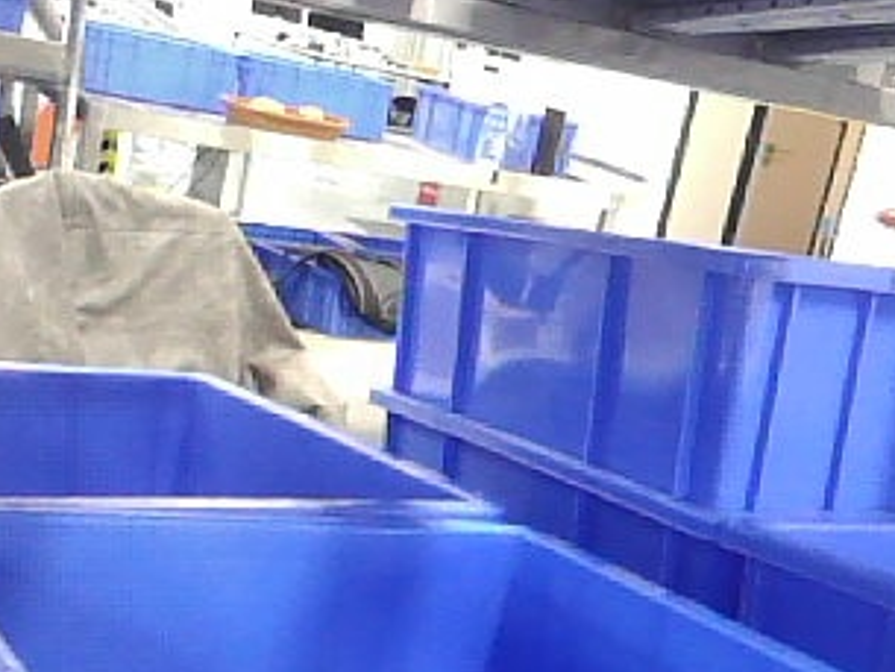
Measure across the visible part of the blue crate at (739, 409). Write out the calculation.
True span ≈ 15.8 cm
Edge pixels: (727, 509), (759, 253)
Apparent span = √((759 - 727)² + (509 - 253)²) = 258 px
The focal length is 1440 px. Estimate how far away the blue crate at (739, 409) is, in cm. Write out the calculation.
Depth = focal length × true span / apparent span = 1440 × 15.8 / 258 = 88.2 cm
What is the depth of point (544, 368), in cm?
100.0
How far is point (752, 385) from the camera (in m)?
0.840
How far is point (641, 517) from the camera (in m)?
0.882
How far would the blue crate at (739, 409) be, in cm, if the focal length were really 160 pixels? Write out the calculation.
Depth = focal length × true span / apparent span = 160 × 15.8 / 258 = 9.8 cm
